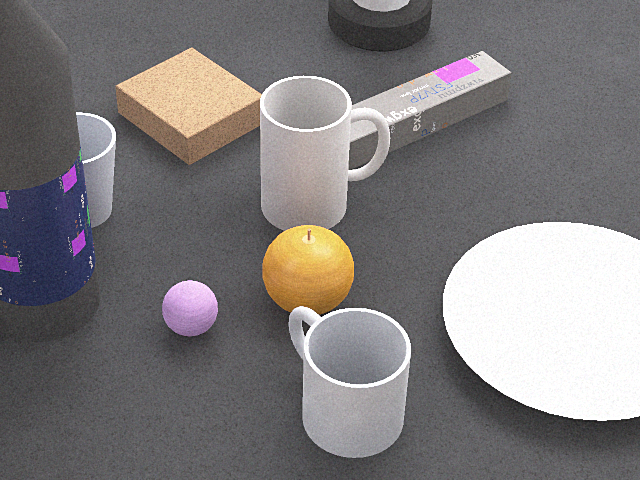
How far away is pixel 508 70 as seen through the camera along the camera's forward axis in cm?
122.4

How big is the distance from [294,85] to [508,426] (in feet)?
1.091

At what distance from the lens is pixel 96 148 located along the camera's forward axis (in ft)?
3.617

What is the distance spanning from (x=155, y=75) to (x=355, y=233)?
255mm

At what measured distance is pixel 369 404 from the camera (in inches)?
35.26

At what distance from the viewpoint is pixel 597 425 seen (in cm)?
96.1

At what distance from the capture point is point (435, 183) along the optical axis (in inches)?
45.47

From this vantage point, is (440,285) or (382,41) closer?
(440,285)

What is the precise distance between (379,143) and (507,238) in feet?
0.438

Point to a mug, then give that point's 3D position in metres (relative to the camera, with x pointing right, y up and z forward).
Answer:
(310, 156), at (-0.008, 0.067, 1.046)

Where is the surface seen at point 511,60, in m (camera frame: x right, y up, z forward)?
(0.189, 0.177, 1.293)

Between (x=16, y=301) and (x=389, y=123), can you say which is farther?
(x=389, y=123)

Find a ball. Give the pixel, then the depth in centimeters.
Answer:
[189,308], 98.7 centimeters

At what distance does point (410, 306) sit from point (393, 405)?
0.489ft

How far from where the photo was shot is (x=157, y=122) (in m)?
1.170

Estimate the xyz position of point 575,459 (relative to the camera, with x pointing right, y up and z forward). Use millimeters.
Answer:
(183, -157, 938)

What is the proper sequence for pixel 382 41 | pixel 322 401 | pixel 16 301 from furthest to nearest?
pixel 382 41 > pixel 16 301 > pixel 322 401

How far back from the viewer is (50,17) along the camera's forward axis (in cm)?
132.9

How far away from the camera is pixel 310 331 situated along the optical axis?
3.013 ft
